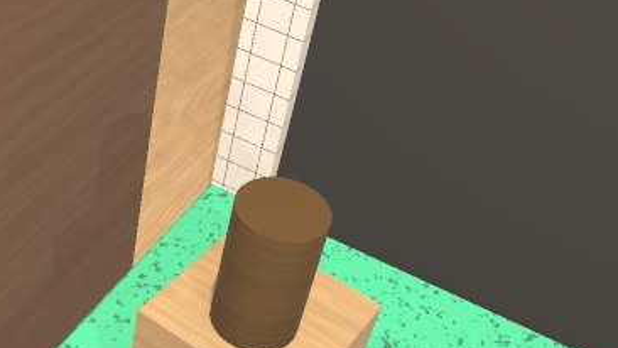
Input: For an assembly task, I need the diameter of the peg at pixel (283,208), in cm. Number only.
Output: 4.4
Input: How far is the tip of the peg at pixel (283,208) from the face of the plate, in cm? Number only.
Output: 7.0
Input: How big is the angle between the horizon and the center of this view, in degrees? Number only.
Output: 36
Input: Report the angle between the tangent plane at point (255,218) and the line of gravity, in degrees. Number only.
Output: 89
